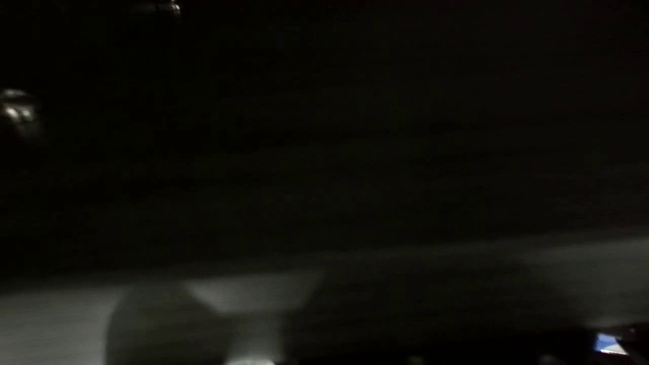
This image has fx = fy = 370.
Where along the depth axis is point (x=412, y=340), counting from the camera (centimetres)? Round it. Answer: roughly 7 centimetres
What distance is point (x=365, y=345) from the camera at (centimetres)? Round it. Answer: roughly 7 centimetres
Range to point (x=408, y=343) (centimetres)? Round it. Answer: roughly 7 centimetres
